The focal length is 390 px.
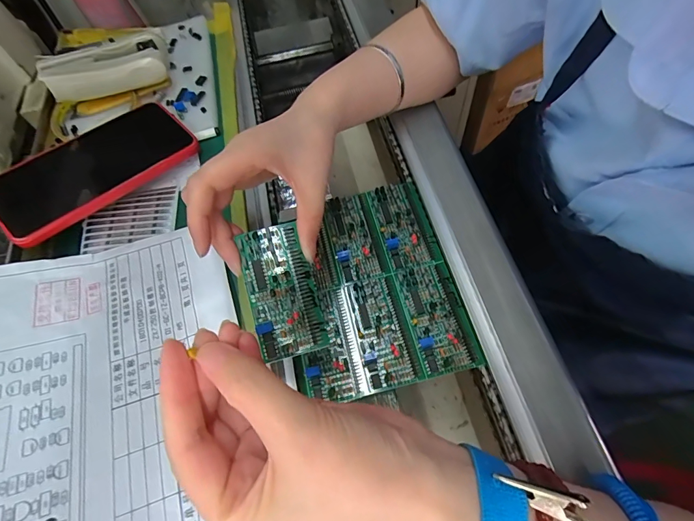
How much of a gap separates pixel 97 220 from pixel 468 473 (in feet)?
1.102

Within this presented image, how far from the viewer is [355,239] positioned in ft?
1.057

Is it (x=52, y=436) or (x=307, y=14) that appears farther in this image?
(x=307, y=14)

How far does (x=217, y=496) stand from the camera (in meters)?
0.145

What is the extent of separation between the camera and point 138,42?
15.20 inches

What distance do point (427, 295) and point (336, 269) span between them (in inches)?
2.90

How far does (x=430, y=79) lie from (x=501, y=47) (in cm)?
6.5

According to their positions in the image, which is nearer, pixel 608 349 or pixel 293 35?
pixel 608 349

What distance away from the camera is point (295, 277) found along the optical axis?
9.80 inches

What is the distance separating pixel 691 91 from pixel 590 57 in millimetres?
77

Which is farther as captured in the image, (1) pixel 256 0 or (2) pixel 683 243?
(1) pixel 256 0

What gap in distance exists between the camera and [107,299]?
0.293m

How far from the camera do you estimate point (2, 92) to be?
46.7 cm

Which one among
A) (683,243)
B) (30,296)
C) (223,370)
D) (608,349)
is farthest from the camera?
(608,349)

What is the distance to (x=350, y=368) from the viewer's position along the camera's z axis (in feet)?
0.897

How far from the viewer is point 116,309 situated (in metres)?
0.290

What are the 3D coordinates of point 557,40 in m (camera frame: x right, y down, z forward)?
(0.135, -0.141, 0.250)

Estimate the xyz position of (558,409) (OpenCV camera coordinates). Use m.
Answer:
(0.132, 0.094, 0.244)

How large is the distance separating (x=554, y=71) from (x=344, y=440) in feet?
0.907

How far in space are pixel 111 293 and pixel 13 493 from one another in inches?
5.19

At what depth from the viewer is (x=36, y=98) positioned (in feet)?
1.623

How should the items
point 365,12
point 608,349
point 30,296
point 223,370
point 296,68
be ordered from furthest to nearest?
point 296,68, point 365,12, point 608,349, point 30,296, point 223,370

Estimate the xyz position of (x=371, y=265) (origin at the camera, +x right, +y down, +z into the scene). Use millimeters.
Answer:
(19, 4, 311)
